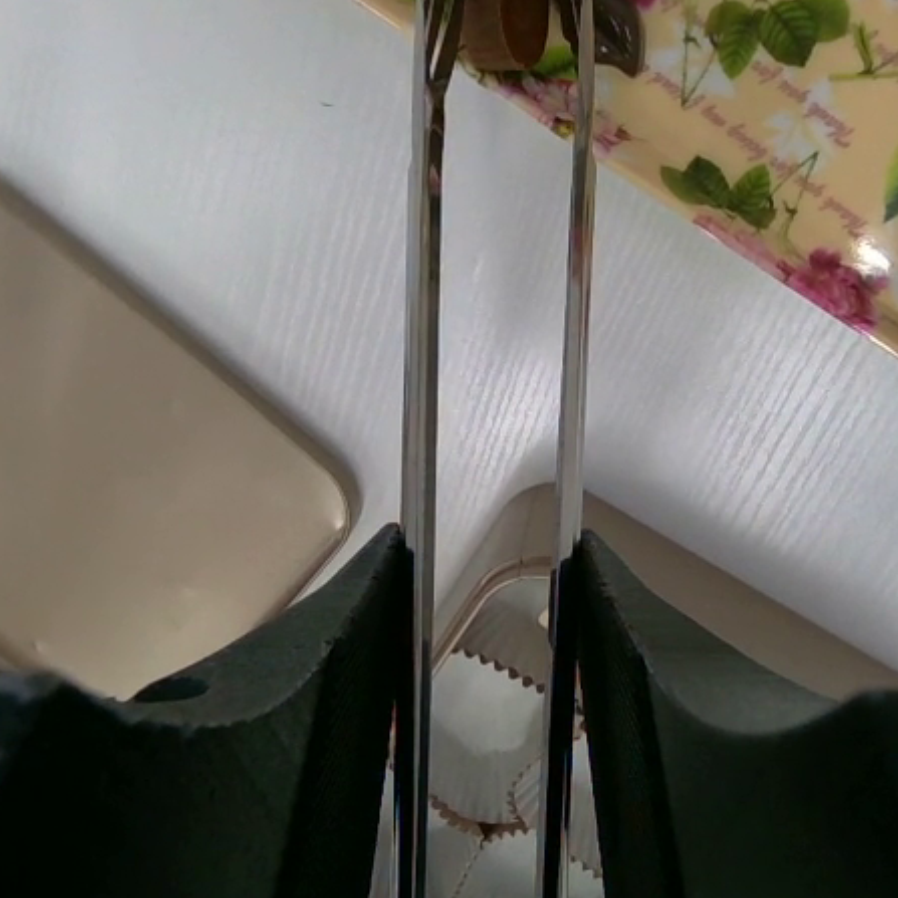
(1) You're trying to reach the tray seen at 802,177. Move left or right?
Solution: Right, judging by the image.
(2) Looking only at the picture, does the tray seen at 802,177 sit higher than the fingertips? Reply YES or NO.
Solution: YES.
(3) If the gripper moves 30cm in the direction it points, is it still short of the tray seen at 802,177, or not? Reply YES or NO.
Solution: NO.
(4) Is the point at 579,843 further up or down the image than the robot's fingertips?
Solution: The point at 579,843 is further down in the image.
